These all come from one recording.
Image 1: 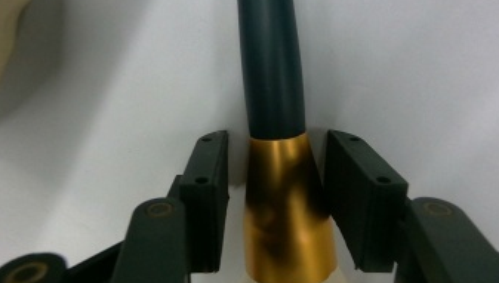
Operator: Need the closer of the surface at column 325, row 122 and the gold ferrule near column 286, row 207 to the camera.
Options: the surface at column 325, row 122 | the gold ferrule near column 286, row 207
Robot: the gold ferrule near column 286, row 207
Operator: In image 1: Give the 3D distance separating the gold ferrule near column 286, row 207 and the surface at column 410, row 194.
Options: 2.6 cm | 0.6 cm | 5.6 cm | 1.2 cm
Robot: 5.6 cm
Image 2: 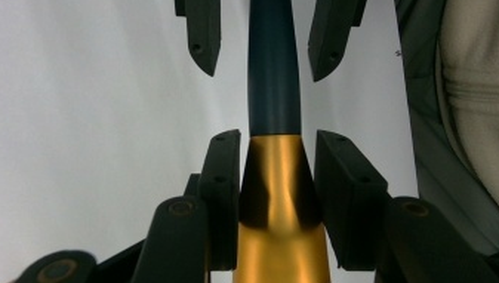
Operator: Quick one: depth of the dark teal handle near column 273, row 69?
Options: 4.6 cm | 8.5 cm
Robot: 8.5 cm
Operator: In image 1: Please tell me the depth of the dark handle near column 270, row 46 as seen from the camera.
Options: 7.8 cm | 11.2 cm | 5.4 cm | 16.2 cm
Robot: 7.8 cm
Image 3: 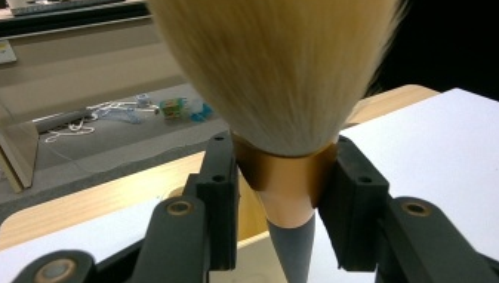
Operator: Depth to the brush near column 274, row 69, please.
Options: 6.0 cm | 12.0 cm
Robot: 6.0 cm
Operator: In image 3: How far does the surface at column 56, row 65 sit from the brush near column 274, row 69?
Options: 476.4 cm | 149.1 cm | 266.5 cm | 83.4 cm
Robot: 149.1 cm
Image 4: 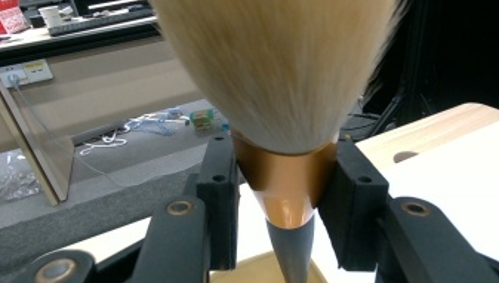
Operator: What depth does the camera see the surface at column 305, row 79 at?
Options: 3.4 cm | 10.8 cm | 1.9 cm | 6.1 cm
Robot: 6.1 cm
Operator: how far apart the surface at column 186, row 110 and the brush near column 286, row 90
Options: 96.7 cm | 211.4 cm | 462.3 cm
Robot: 211.4 cm
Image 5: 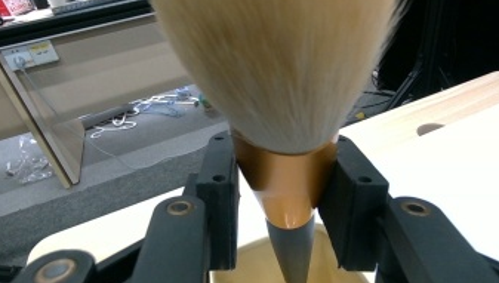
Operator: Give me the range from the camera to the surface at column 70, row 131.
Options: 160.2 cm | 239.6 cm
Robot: 160.2 cm
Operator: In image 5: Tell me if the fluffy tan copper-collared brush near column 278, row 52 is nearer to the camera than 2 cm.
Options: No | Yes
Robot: No
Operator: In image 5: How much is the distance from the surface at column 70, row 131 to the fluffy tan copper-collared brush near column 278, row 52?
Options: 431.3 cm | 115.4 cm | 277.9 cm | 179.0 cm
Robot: 179.0 cm
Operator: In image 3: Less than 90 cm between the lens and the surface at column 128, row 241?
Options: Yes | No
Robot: Yes
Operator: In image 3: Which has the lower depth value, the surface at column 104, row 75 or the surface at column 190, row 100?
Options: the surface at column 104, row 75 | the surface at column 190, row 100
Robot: the surface at column 104, row 75
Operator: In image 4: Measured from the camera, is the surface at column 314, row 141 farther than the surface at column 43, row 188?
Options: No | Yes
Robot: No
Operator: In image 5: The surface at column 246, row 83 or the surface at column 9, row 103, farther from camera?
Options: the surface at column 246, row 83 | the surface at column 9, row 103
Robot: the surface at column 9, row 103
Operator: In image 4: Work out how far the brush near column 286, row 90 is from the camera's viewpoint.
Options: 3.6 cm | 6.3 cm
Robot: 6.3 cm
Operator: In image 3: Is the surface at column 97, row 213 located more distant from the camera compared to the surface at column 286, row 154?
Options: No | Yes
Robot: Yes
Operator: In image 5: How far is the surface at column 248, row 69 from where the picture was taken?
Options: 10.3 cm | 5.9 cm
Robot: 5.9 cm
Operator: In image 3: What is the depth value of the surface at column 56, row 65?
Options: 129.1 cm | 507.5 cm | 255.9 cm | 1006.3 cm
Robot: 129.1 cm
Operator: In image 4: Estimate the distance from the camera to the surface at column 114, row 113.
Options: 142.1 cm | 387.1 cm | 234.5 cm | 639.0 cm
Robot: 142.1 cm
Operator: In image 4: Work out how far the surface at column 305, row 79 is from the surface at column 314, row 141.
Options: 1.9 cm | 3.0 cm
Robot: 1.9 cm
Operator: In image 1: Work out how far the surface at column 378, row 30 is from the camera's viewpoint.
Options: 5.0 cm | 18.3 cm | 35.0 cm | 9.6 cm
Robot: 9.6 cm
